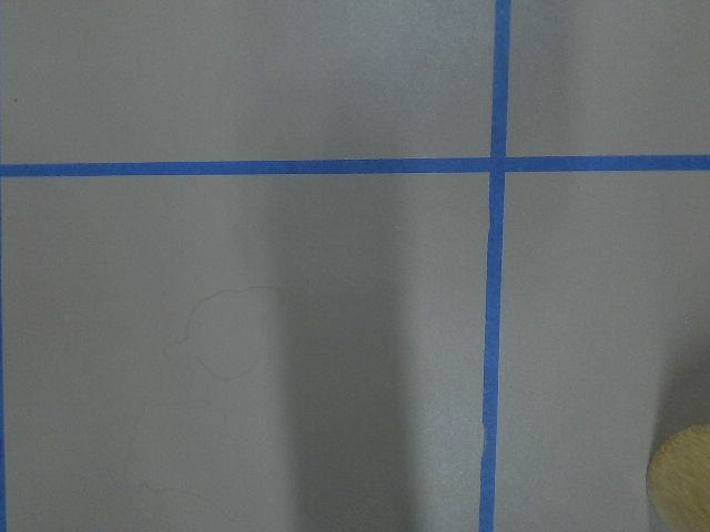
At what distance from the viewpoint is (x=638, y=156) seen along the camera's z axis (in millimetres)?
334

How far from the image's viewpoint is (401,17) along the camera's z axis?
355 mm

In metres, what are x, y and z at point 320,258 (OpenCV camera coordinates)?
(-0.027, -0.004, 0.374)

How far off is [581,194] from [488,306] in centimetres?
9.7

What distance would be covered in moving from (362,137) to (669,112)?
0.201 m

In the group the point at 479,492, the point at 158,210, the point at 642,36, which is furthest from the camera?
the point at 158,210

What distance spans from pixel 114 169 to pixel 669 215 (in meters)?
0.398

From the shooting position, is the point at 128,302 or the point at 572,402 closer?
the point at 572,402

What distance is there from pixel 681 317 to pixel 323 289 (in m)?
0.241

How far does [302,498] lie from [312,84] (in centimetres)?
30.6

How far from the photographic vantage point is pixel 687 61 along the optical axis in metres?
0.326

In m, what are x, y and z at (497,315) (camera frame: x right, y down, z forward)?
(0.098, 0.035, 0.355)

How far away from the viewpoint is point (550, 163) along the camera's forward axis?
34.4 cm

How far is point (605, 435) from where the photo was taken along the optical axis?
0.347 meters

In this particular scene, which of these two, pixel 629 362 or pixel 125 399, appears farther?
pixel 125 399

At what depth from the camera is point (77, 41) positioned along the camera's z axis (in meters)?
0.398

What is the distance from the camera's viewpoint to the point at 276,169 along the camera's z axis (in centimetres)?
37.5

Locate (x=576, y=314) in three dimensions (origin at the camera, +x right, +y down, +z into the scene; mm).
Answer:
(148, 34, 346)

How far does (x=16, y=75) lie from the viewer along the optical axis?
0.409 metres

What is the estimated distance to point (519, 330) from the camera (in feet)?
1.159

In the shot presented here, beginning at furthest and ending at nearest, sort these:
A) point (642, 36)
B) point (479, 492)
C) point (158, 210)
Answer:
1. point (158, 210)
2. point (479, 492)
3. point (642, 36)
